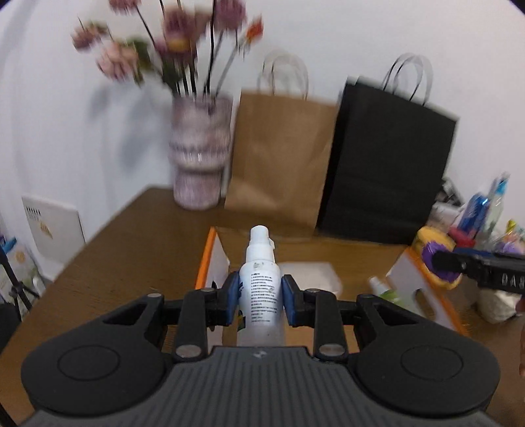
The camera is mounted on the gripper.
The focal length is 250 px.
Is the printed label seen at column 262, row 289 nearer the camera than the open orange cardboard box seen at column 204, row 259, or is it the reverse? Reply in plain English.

The printed label is nearer.

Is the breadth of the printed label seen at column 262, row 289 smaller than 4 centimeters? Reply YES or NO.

YES

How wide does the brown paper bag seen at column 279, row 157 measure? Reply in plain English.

Around 20.6 centimeters, I'd say.

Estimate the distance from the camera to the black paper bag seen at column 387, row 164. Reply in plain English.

Looks like 43.7 centimeters.

